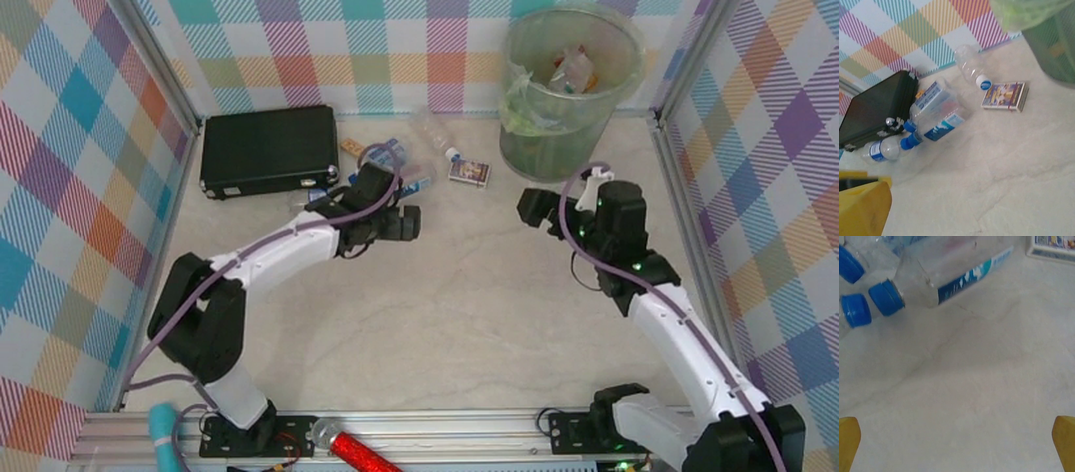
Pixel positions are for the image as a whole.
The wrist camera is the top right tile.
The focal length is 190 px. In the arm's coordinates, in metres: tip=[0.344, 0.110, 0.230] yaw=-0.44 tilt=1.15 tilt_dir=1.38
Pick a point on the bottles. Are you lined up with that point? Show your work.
Bottles: pixel (939, 122)
Where the gripper would land if lowered vertically: (1070, 231)
Offset right in the picture ≈ -0.205 m
Offset up in the picture ≈ 0.210 m
Picture right, in the arm's axes = (cos(yaw), sin(yaw)) = (cos(-0.44), sin(-0.44)) = (0.905, -0.426)
Picture up, in the arm's axes = (-sin(yaw), cos(yaw)) = (0.426, 0.905)
Move = offset right × picture right + offset up × picture up = -0.205 × (0.905, -0.426) + 0.210 × (0.426, 0.905) = (-0.096, 0.277) m
New position = tip + move = (0.344, 0.110) + (-0.096, 0.277) = (0.248, 0.387) m
Distance to move = √((-0.096)² + 0.277²) = 0.293 m
Lined up (within 0.02 m)? 0.293 ≥ 0.02, so no
